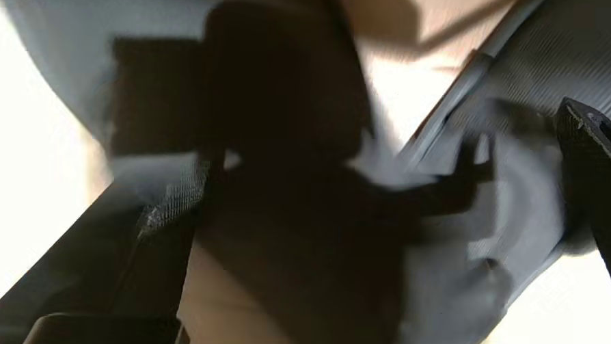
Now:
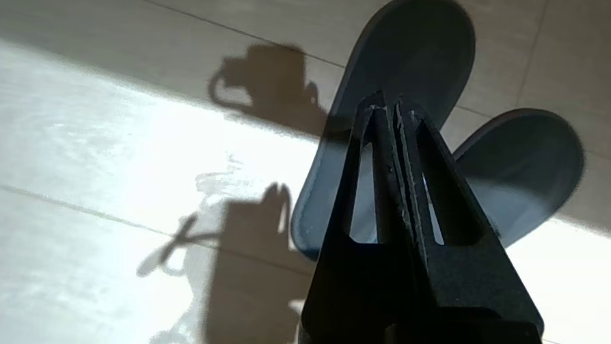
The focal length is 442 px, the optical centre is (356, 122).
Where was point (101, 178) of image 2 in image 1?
out of view
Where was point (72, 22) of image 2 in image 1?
out of view
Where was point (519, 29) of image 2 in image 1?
out of view
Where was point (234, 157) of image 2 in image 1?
out of view
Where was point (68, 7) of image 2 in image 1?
out of view
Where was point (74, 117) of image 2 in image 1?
out of view
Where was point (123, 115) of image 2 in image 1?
out of view
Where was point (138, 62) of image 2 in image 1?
out of view
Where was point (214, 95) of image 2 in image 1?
out of view
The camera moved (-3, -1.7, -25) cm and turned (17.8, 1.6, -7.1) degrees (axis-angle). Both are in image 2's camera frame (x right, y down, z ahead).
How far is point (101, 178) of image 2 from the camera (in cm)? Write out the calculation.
In image 1: out of view, so can't triangulate
Depth by eye: about 38.7 cm
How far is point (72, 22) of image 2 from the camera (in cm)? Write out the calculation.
In image 1: out of view, so can't triangulate
Depth by eye: about 38.7 cm
